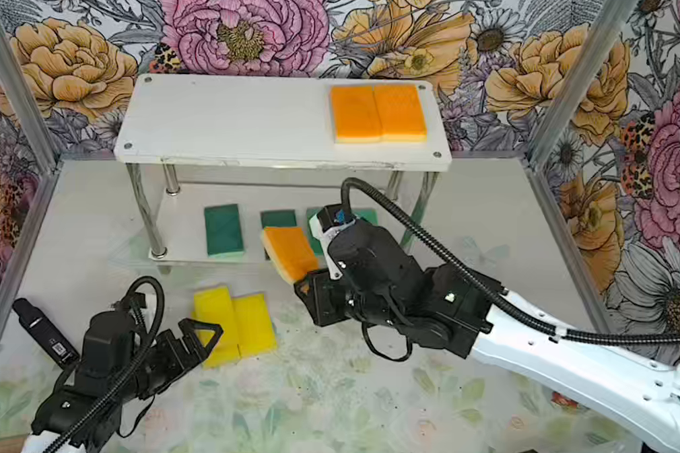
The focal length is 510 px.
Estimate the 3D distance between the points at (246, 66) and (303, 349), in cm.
59.4
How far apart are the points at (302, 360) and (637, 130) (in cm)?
75.0
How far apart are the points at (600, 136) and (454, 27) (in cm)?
37.9
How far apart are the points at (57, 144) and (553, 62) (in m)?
1.157
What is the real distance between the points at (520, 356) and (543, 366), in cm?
2.1
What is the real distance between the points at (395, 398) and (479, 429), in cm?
13.8
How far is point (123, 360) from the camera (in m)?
0.648
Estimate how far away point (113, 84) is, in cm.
113.0
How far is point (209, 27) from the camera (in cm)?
103.1
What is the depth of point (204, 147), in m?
0.767
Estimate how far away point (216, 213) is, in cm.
100.9
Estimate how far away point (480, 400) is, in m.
0.864
